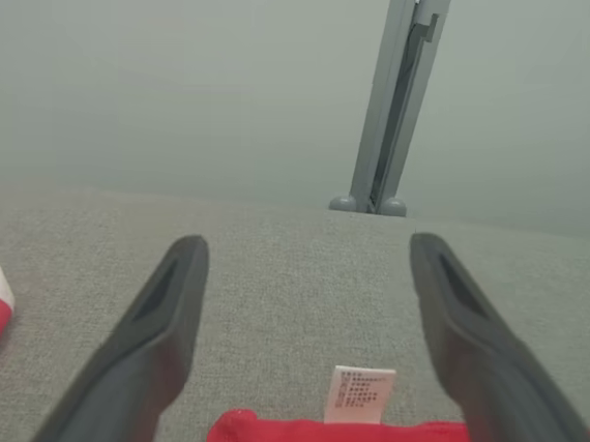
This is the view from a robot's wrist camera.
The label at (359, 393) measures 2.7 centimetres across.
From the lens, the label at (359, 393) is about 22.6 centimetres away.
